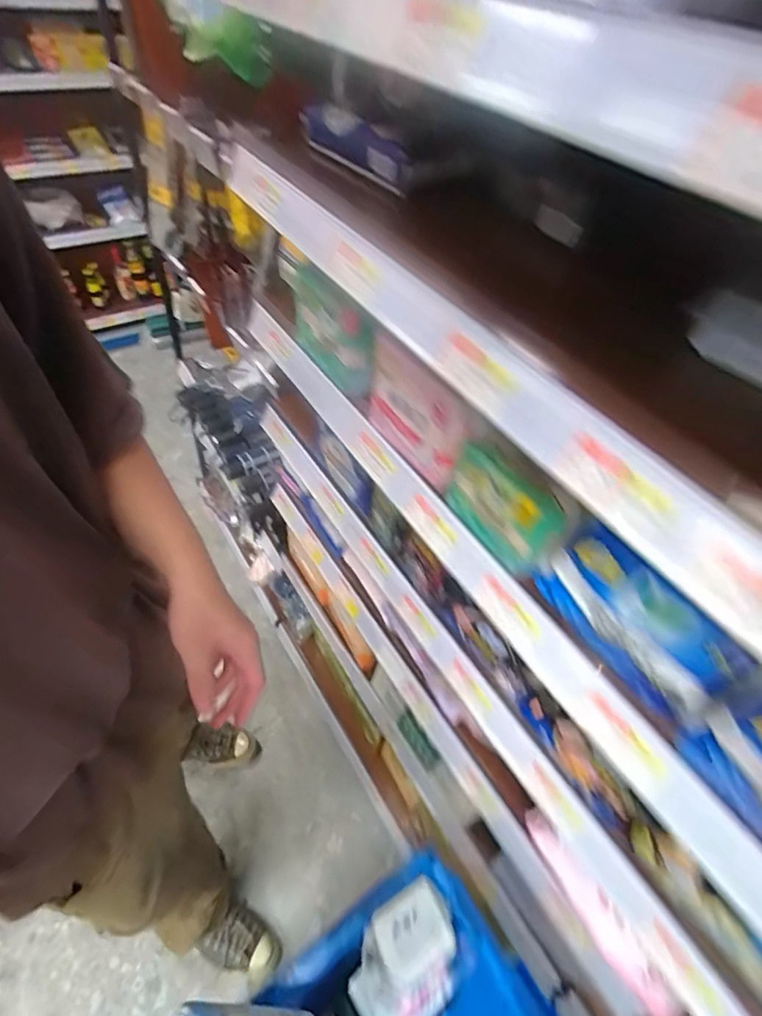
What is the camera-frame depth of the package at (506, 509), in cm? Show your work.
Opposite edges: (462, 446), (562, 546)
True size across the line of sight ≈ 11.6 cm
Apparent size = √((562 − 462)² + (546 − 446)²) = 141 px
Focal length ≈ 470 px
Depth = focal length × true size ÷ apparent size = 470 × 11.6 ÷ 141 = 38.7 cm
